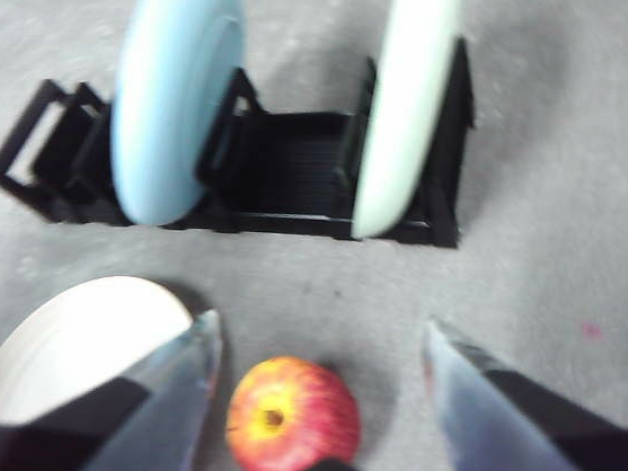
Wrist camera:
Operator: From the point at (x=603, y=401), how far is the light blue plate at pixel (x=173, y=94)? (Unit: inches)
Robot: approx. 11.5 inches
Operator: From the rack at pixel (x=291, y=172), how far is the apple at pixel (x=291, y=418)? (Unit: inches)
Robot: approx. 8.7 inches
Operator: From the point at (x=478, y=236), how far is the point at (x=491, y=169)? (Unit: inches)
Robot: approx. 2.2 inches
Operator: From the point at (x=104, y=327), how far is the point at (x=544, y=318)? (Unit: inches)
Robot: approx. 12.9 inches
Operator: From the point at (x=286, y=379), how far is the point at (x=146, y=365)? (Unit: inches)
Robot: approx. 7.1 inches
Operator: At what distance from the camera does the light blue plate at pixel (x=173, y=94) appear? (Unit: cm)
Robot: approx. 29.0 centimeters
